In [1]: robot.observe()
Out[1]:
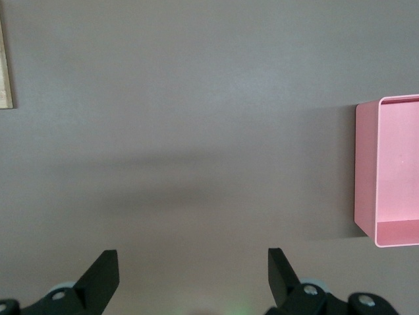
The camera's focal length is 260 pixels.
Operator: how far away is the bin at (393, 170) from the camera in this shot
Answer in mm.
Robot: approx. 613 mm
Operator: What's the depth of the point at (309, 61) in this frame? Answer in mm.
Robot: approx. 577 mm
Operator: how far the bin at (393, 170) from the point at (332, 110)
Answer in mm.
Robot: approx. 215 mm
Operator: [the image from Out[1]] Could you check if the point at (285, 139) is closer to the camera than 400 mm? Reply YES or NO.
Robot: NO
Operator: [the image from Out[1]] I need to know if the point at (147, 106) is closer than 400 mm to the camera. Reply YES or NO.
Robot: NO
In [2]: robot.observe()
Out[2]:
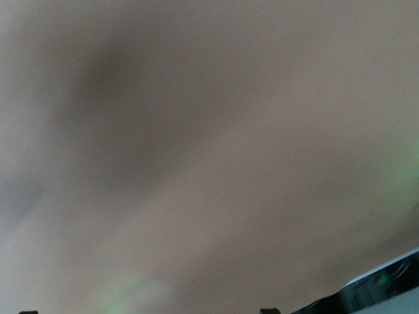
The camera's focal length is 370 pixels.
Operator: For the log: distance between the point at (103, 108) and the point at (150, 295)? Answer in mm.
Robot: approx. 491 mm
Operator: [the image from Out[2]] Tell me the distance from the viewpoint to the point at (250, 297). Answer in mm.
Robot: approx. 848 mm
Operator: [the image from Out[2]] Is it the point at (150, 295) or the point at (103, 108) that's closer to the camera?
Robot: the point at (103, 108)
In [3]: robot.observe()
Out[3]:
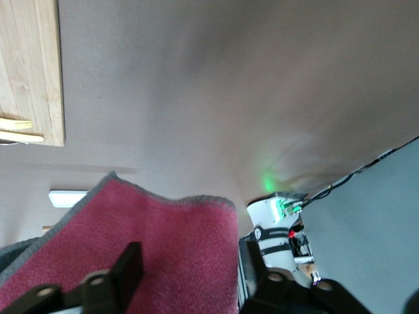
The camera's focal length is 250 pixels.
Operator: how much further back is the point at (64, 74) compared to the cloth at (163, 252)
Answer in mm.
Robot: approx. 210 mm
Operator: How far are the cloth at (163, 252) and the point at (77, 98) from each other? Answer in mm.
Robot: approx. 356 mm
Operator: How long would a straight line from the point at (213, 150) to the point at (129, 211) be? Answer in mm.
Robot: approx. 449 mm
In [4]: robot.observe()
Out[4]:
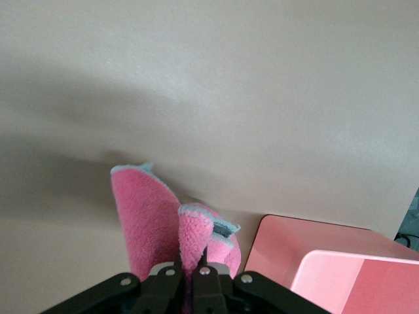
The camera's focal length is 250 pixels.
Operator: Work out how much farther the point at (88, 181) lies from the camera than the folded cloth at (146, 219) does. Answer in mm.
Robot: approx. 97 mm
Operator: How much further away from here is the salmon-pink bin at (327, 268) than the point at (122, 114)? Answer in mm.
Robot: approx. 142 mm
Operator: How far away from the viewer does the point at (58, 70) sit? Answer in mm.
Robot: approx. 228 mm
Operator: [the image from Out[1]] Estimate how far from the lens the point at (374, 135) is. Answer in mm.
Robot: approx. 523 mm
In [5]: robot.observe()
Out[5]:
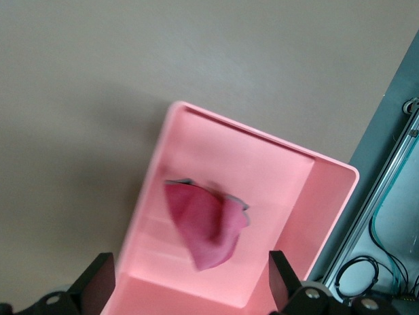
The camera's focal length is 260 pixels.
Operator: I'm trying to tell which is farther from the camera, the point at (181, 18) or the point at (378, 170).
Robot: the point at (378, 170)
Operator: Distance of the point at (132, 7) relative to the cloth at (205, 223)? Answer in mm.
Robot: approx. 311 mm
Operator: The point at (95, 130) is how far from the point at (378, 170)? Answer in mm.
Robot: approx. 996 mm
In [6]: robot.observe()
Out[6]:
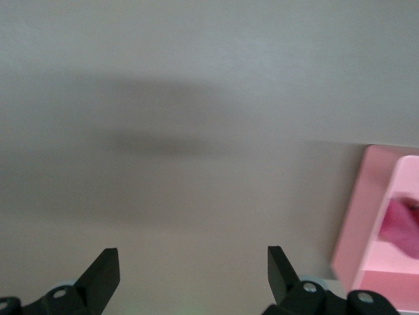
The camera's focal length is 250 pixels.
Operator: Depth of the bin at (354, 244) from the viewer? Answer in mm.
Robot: approx. 508 mm
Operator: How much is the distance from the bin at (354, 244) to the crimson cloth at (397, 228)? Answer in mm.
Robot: approx. 86 mm
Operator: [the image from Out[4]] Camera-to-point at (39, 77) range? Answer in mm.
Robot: approx. 225 mm
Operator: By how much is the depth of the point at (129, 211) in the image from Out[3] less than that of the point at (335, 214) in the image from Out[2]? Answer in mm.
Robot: 506 mm
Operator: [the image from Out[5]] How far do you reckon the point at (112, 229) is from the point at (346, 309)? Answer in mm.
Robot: approx. 390 mm
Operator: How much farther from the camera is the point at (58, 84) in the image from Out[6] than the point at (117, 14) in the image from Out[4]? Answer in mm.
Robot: 220 mm
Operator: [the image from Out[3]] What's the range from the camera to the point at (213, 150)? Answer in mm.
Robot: approx. 614 mm
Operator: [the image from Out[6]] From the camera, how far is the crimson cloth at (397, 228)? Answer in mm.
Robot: approx. 494 mm
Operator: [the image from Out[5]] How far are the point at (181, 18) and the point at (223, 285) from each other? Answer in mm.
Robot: approx. 426 mm
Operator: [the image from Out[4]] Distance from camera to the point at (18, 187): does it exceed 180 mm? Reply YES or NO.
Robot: YES
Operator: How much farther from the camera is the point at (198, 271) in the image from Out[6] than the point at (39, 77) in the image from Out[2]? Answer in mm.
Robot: 122 mm
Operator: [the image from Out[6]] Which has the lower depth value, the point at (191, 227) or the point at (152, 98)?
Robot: the point at (152, 98)
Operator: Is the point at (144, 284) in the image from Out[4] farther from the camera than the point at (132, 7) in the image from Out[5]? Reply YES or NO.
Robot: NO
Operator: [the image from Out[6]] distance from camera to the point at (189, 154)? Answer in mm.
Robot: approx. 493 mm
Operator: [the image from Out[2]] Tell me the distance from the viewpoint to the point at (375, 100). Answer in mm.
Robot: approx. 533 mm
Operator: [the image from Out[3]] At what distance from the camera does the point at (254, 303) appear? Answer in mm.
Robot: approx. 89 mm
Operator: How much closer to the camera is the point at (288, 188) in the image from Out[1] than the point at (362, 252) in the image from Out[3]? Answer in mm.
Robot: 375 mm
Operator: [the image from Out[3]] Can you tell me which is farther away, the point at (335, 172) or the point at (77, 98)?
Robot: the point at (335, 172)
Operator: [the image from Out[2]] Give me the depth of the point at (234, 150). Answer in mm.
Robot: approx. 564 mm
